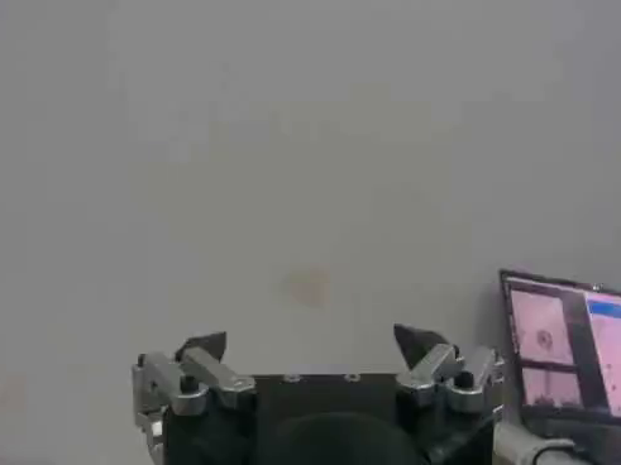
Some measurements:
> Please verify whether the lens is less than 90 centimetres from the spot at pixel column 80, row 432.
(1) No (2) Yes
(2)
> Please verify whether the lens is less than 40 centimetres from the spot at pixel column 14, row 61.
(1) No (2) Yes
(1)
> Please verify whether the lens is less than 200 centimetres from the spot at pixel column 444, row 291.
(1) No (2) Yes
(2)
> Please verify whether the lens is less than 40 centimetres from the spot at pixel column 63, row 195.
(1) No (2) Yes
(1)
